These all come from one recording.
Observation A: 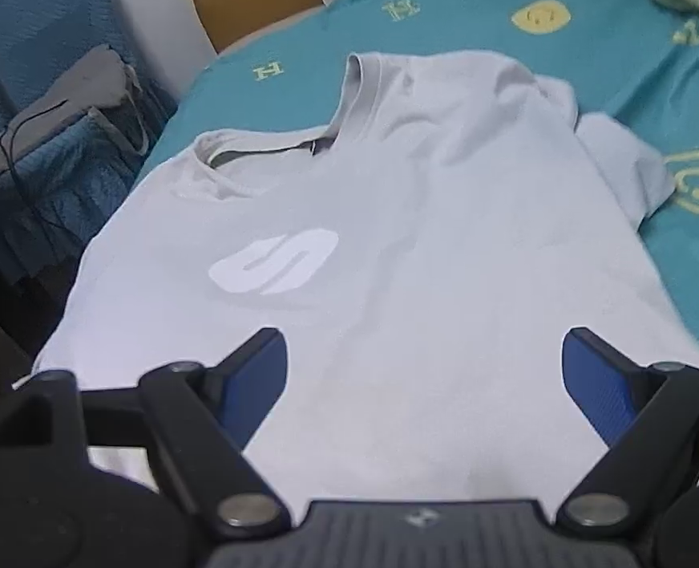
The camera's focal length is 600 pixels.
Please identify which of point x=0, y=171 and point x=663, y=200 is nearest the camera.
Between point x=0, y=171 and point x=663, y=200, the one more in the foreground is point x=663, y=200.
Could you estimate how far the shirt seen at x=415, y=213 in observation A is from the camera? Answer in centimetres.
The shirt seen at x=415, y=213 in observation A lies at roughly 38.5 centimetres from the camera.
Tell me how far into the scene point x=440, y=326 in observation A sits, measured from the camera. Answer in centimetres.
Relative to the camera, point x=440, y=326 in observation A sits at a depth of 30.7 centimetres.
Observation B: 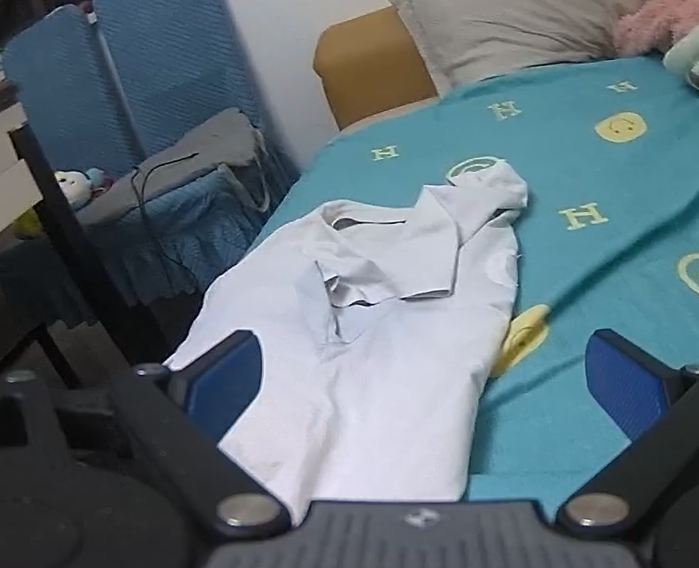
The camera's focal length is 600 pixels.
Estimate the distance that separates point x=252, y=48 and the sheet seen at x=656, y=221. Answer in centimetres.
The vector from point x=252, y=48 to the sheet seen at x=656, y=221 has a length of 115.1 centimetres.
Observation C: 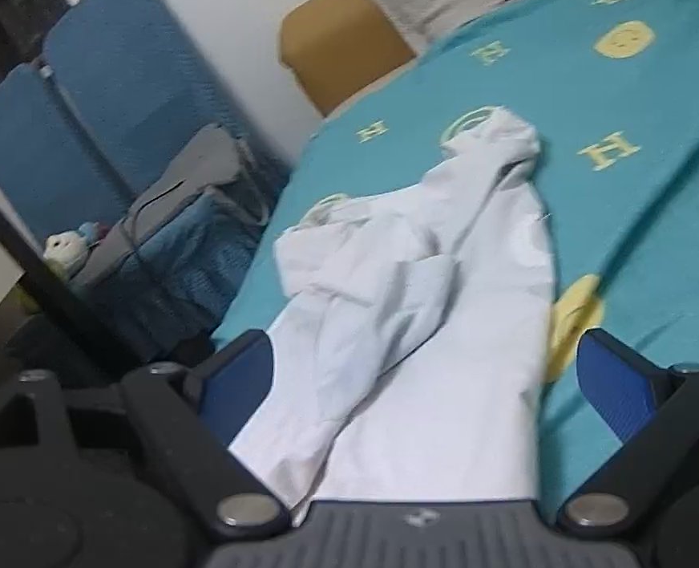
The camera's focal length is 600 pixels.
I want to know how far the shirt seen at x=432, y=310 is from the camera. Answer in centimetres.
The shirt seen at x=432, y=310 appears at a camera distance of 39.7 centimetres.
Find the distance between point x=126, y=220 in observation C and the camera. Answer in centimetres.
Point x=126, y=220 in observation C has a depth from the camera of 118.8 centimetres.
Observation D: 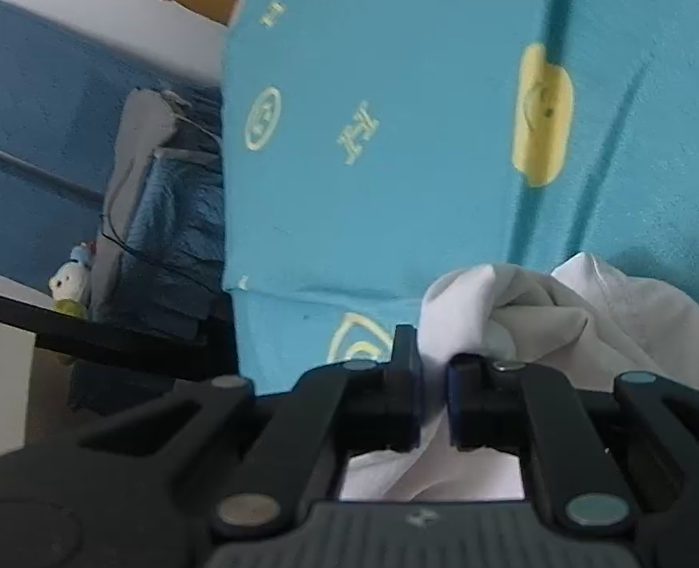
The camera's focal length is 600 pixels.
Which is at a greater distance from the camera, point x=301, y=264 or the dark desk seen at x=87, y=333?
Comparing point x=301, y=264 with the dark desk seen at x=87, y=333, the object at greater depth is the dark desk seen at x=87, y=333.
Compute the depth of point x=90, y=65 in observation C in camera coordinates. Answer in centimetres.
Looking through the camera, point x=90, y=65 in observation C is about 128.1 centimetres away.
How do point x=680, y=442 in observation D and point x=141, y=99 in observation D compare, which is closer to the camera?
Between point x=680, y=442 in observation D and point x=141, y=99 in observation D, the lens is nearest to point x=680, y=442 in observation D.
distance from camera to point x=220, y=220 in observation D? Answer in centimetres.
Point x=220, y=220 in observation D sits 105.9 centimetres from the camera.
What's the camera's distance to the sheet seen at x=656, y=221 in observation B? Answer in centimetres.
The sheet seen at x=656, y=221 in observation B appears at a camera distance of 49.3 centimetres.
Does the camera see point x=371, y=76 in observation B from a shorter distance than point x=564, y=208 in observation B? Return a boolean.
false
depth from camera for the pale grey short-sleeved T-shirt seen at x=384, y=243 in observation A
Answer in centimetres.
The scene depth at the pale grey short-sleeved T-shirt seen at x=384, y=243 in observation A is 37.2 centimetres.
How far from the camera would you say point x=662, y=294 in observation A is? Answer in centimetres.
Looking through the camera, point x=662, y=294 in observation A is about 27.4 centimetres away.
